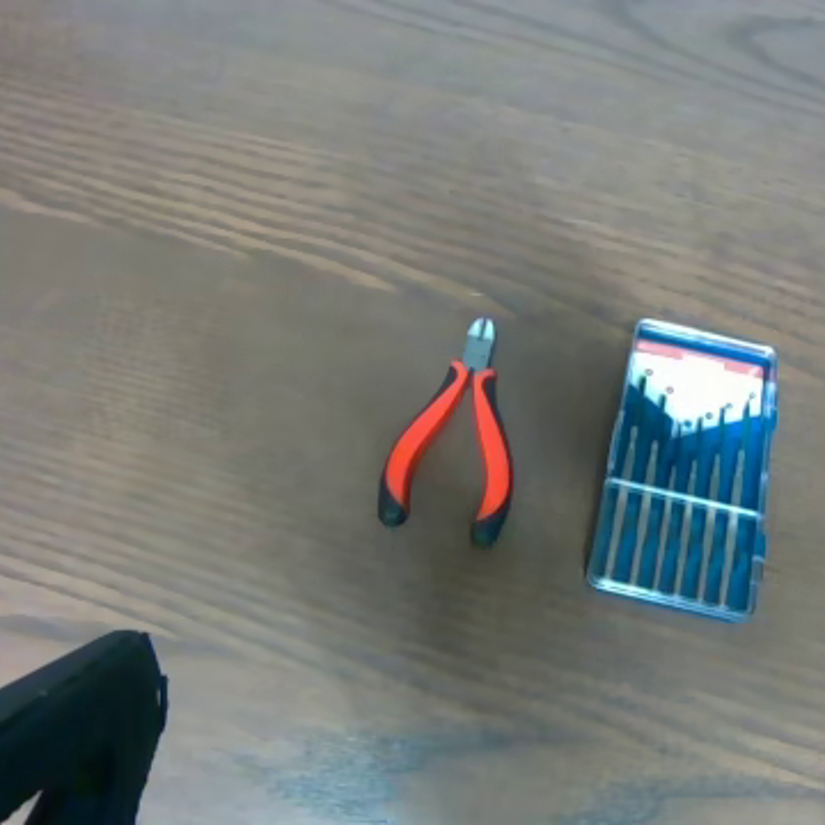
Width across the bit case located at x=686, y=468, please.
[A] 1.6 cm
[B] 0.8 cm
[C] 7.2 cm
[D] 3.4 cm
[C] 7.2 cm
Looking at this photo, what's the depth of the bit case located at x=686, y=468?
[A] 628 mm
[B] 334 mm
[B] 334 mm
